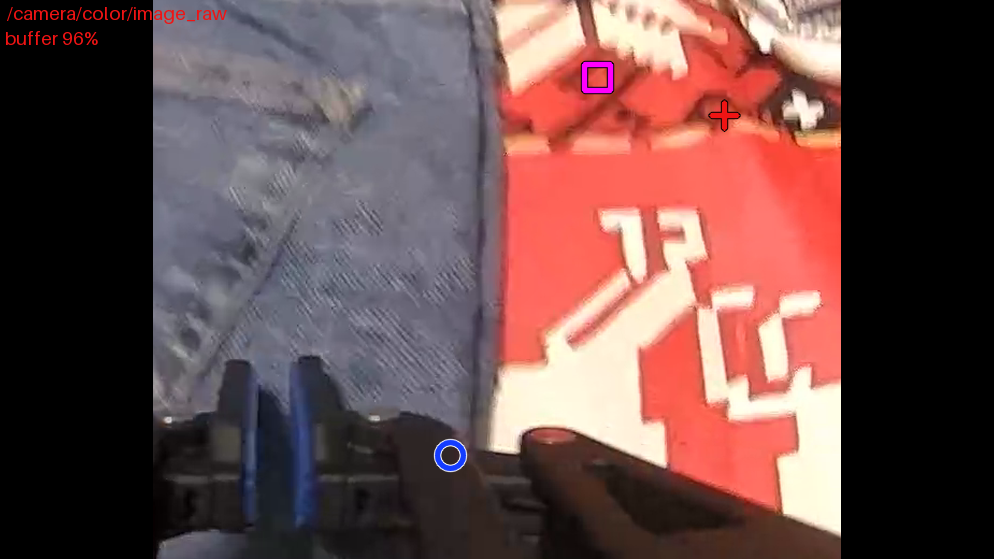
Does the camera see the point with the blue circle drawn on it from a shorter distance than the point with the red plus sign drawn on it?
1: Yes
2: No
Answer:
1
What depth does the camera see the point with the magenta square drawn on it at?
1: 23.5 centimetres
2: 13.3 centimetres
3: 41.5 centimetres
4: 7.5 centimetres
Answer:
1
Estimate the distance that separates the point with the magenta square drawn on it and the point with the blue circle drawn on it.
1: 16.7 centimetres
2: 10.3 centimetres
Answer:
1
